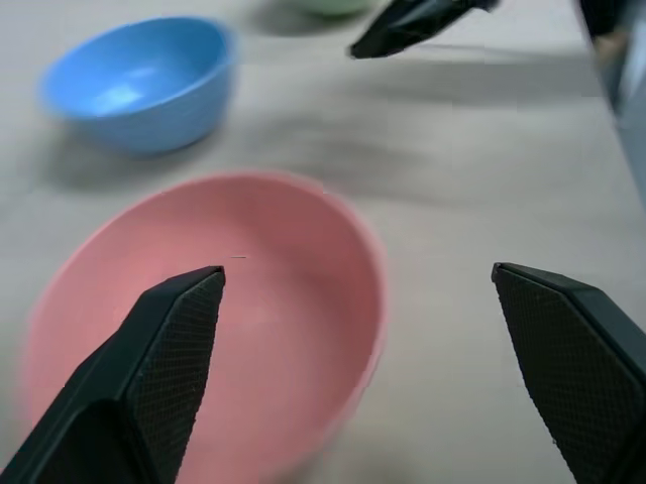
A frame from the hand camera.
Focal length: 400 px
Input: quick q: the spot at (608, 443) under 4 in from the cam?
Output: Yes.
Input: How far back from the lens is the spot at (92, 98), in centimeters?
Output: About 29.3 cm.
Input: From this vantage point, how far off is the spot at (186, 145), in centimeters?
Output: About 29.6 cm.
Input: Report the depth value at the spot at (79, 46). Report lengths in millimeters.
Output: About 291 mm.
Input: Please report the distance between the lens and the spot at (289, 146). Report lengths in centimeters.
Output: About 28.0 cm.
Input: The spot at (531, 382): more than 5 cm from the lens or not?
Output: Yes.
